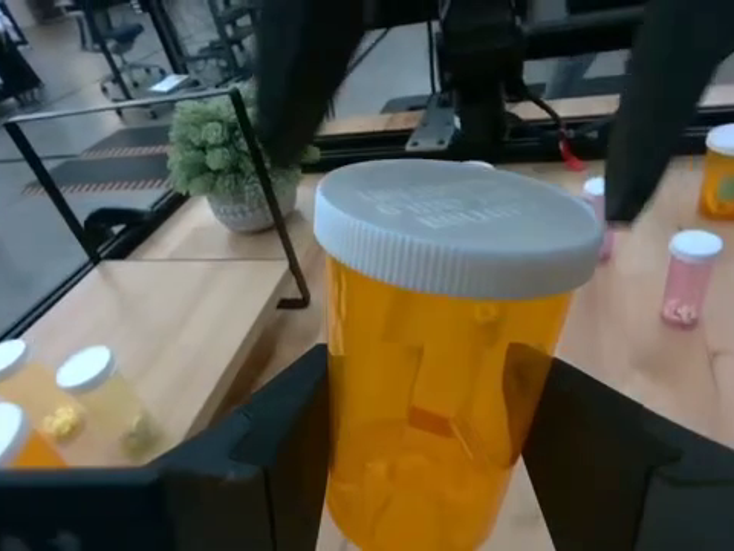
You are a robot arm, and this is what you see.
Looking through the camera, the translucent amber plastic medicine bottle located at (x=441, y=391) is about 7 cm away.
When point (x=480, y=380) and point (x=11, y=250) are compared by camera distance, the farther is point (x=11, y=250).
Depth-wise, of point (x=378, y=461) and point (x=230, y=187), the nearer is point (x=378, y=461).
